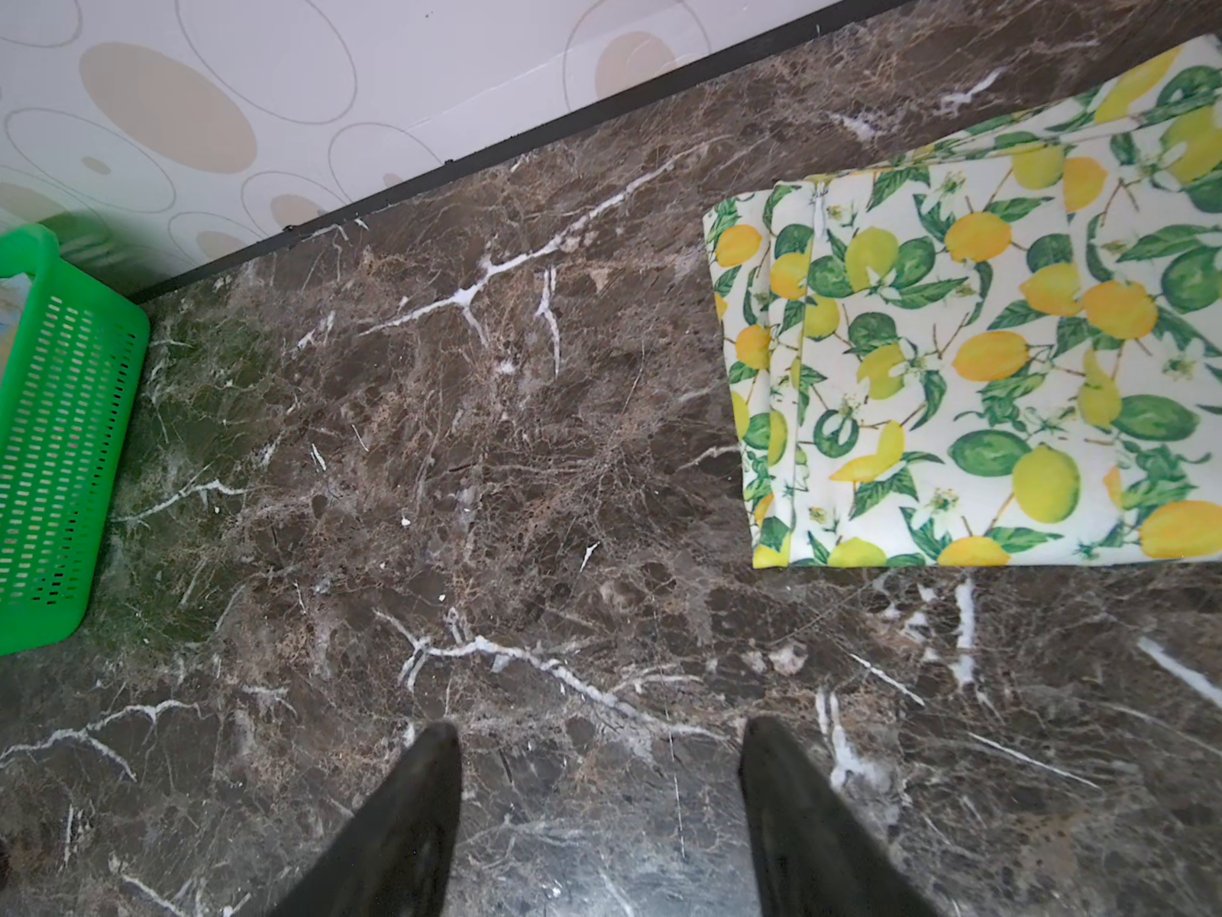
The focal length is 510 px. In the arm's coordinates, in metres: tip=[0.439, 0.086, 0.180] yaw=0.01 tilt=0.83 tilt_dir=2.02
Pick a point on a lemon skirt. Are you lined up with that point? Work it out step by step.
Lemon skirt: pixel (1019, 358)
Spot straight below the gripper: (746, 660)
Gap right in the image ≈ 0.117 m
Gap up in the image ≈ 0.110 m
Image right, in the arm's axes = (cos(yaw), sin(yaw)) = (cos(0.01), sin(0.01)) = (1.000, 0.010)
Image up, in the arm's axes = (-sin(yaw), cos(yaw)) = (-0.010, 1.000)
Move = gap right × image right + gap up × image up = 0.117 × (1.000, 0.010) + 0.110 × (-0.010, 1.000) = (0.116, 0.111) m
Target = tip + move = (0.439, 0.086) + (0.116, 0.111) = (0.555, 0.197) m
Length of the move = √(0.116² + 0.111²) = 0.161 m
Lined up (within 0.02 m)? 0.161 ≥ 0.02, so no
